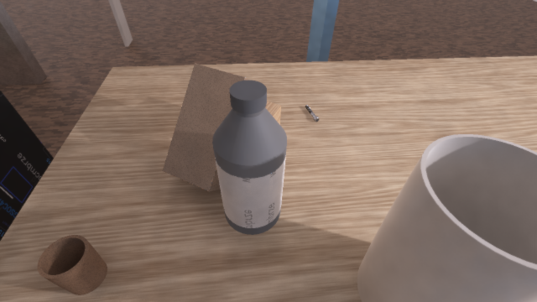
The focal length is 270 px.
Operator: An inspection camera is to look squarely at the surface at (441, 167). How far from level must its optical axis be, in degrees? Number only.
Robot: 0
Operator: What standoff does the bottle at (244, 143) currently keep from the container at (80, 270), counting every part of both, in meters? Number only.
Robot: 0.130
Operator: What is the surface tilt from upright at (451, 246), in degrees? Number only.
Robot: 0
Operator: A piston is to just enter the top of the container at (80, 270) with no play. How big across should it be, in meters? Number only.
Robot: 0.034
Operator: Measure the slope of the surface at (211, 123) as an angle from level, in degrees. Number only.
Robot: 47
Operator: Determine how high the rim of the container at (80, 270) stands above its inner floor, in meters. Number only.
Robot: 0.046
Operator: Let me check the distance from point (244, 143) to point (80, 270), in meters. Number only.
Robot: 0.186
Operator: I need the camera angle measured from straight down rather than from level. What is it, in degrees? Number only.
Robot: 45
